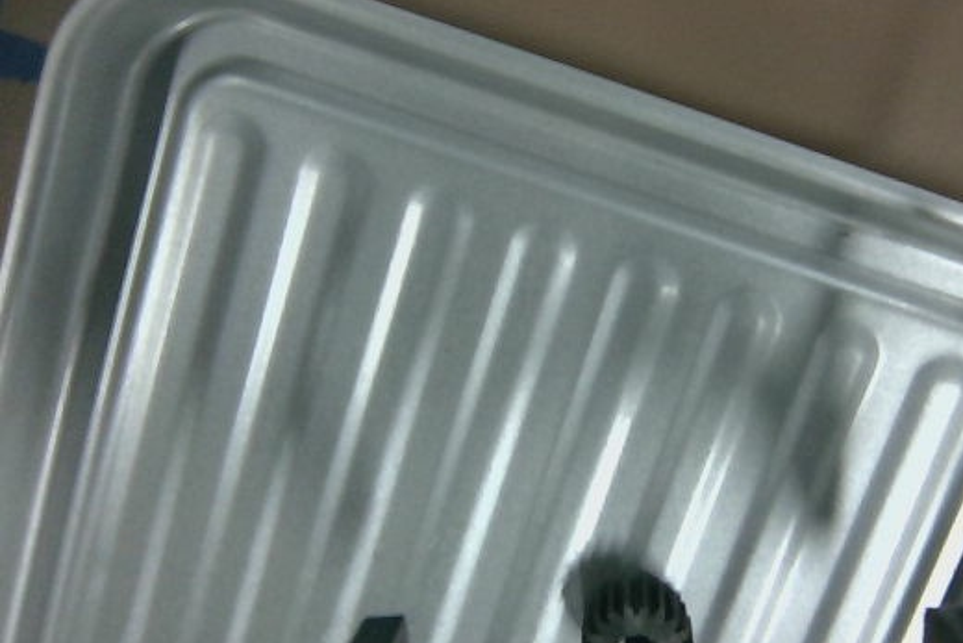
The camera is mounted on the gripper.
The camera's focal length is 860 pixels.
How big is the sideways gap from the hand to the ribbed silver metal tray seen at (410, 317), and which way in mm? Left: 48 mm.
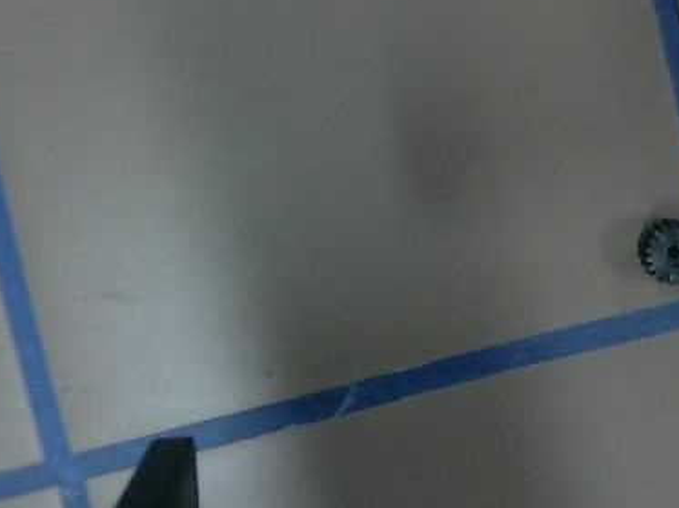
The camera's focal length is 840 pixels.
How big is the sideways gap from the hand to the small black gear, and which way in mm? Right: 85 mm.
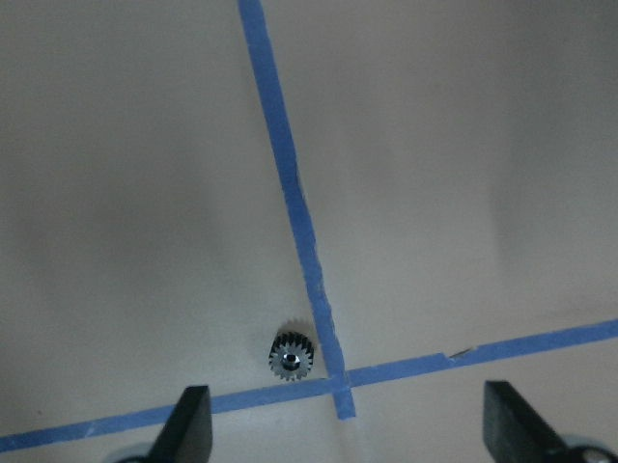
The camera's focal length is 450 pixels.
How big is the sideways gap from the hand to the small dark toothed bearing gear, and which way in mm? Left: 22 mm.
